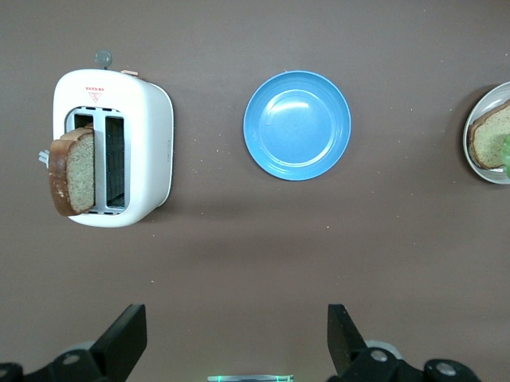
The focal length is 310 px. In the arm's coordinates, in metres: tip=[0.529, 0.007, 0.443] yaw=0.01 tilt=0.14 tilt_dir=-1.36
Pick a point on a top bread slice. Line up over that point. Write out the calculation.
Top bread slice: pixel (72, 151)
Going straight down, the gripper lands at: (245, 173)
Error right in the image ≈ -0.204 m
Error up in the image ≈ 0.068 m
Image right, in the arm's axes = (cos(yaw), sin(yaw)) = (cos(0.01), sin(0.01)) = (1.000, 0.010)
Image up, in the arm's axes = (-sin(yaw), cos(yaw)) = (-0.010, 1.000)
Move = error right × image right + error up × image up = -0.204 × (1.000, 0.010) + 0.068 × (-0.010, 1.000) = (-0.205, 0.066) m
Goal = tip + move = (0.529, 0.007) + (-0.205, 0.066) = (0.324, 0.073) m
Length of the move = √((-0.205)² + 0.066²) = 0.215 m
Already lined up (within 0.02 m)? 0.215 ≥ 0.02, so no
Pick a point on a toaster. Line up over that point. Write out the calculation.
Toaster: pixel (130, 111)
Going straight down, the gripper lands at: (245, 173)
Error right in the image ≈ -0.153 m
Error up in the image ≈ 0.117 m
Image right, in the arm's axes = (cos(yaw), sin(yaw)) = (cos(0.01), sin(0.01)) = (1.000, 0.010)
Image up, in the arm's axes = (-sin(yaw), cos(yaw)) = (-0.010, 1.000)
Move = error right × image right + error up × image up = -0.153 × (1.000, 0.010) + 0.117 × (-0.010, 1.000) = (-0.154, 0.115) m
Goal = tip + move = (0.529, 0.007) + (-0.154, 0.115) = (0.375, 0.122) m
Length of the move = √((-0.154)² + 0.115²) = 0.192 m
Already lined up (within 0.02 m)? 0.192 ≥ 0.02, so no
